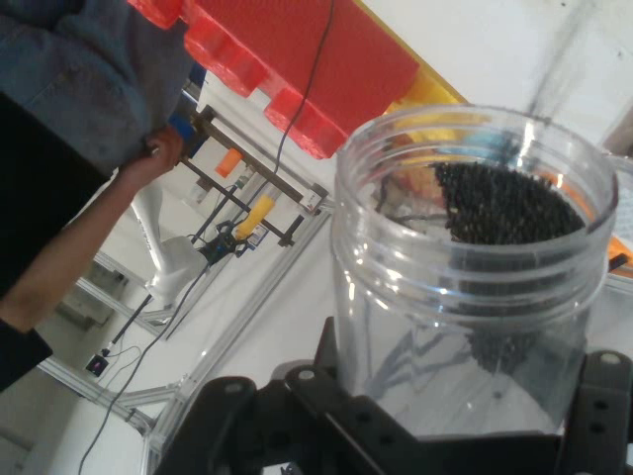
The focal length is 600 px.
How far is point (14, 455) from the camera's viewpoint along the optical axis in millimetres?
4465

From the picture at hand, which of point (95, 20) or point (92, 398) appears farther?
point (92, 398)

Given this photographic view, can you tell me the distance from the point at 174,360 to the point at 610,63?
2895 mm

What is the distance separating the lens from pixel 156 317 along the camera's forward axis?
3.509 metres

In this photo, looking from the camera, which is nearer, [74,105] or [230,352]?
[74,105]

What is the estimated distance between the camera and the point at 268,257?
284.0 centimetres

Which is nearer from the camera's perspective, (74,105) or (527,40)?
(527,40)

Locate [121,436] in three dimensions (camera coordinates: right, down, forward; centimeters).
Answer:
(-101.3, 102.4, 308.0)

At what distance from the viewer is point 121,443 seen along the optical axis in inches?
119.05

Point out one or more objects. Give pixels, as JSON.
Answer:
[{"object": "jar", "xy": [466, 297]}]

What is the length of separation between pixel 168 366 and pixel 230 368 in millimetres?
741

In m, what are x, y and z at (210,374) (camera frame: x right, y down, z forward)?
(-0.472, 0.595, 2.582)

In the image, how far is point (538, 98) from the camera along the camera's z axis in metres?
0.524

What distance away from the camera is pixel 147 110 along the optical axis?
1.016 meters

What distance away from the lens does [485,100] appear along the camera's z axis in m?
0.595

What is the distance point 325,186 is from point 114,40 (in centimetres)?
100.3

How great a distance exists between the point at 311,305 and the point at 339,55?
4.900 feet

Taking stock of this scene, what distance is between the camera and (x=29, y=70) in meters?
0.905
